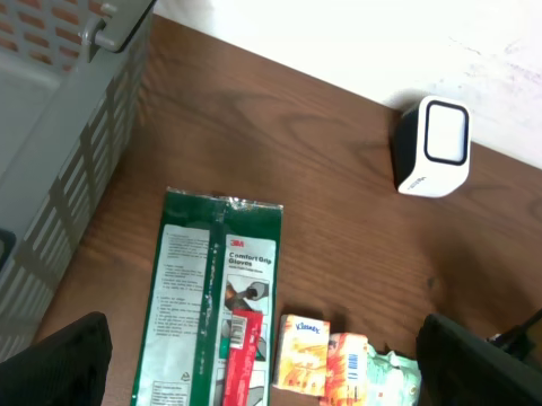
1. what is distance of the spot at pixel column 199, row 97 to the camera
Roughly 0.49 metres from the viewpoint.
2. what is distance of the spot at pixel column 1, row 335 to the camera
Roughly 0.20 metres from the viewpoint.
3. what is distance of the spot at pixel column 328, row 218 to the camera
Roughly 0.49 metres from the viewpoint.
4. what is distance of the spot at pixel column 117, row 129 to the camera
Roughly 0.30 metres from the viewpoint.
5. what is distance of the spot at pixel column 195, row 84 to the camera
Roughly 0.50 metres from the viewpoint.
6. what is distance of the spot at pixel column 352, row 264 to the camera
Roughly 0.47 metres from the viewpoint.
